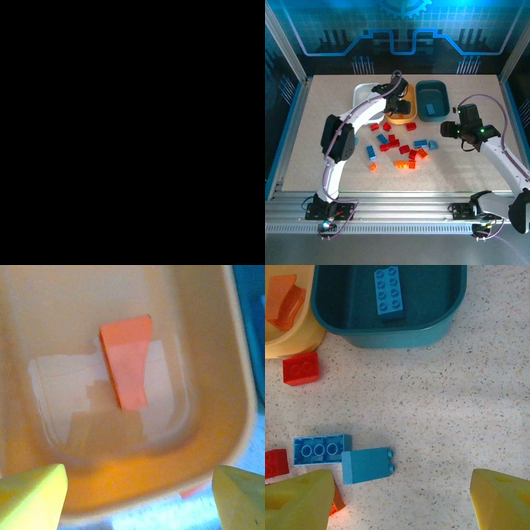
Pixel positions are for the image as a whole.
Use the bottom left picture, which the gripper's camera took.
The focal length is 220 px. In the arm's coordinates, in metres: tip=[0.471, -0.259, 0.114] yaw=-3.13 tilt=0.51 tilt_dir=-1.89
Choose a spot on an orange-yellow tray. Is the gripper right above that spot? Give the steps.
Orange-yellow tray: at (223, 430)
Where the gripper would land: (120, 437)
Offset right in the picture ≈ 0.070 m
Offset up in the picture ≈ 0.010 m
Picture right, in the arm's axes = (cos(yaw), sin(yaw)) = (cos(-3.13), sin(-3.13)) = (-1.000, -0.012)
Picture up, in the arm's axes = (-sin(yaw), cos(yaw)) = (0.012, -1.000)
Move = offset right * picture right + offset up * picture up = 0.070 * (-1.000, -0.012) + 0.010 * (0.012, -1.000) = (-0.070, -0.011) m
Goal = tip + move = (0.471, -0.259) + (-0.070, -0.011) = (0.401, -0.270) m
Distance to move = sqrt((-0.070)^2 + (-0.011)^2) = 0.071 m
Lined up (within 0.02 m)? 0.071 >= 0.02, so no
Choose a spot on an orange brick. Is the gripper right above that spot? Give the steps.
Orange brick: at (125, 367)
Where the gripper would land: (120, 437)
Offset right in the picture ≈ 0.001 m
Offset up in the picture ≈ 0.056 m
Picture right, in the arm's axes = (cos(yaw), sin(yaw)) = (cos(-3.13), sin(-3.13)) = (-1.000, -0.012)
Picture up, in the arm's axes = (-sin(yaw), cos(yaw)) = (0.012, -1.000)
Move = offset right * picture right + offset up * picture up = 0.001 * (-1.000, -0.012) + 0.056 * (0.012, -1.000) = (0.000, -0.056) m
Goal = tip + move = (0.471, -0.259) + (0.000, -0.056) = (0.471, -0.315) m
Distance to move = sqrt(0.000^2 + (-0.056)^2) = 0.056 m
Lined up (within 0.02 m)? 0.056 >= 0.02, so no
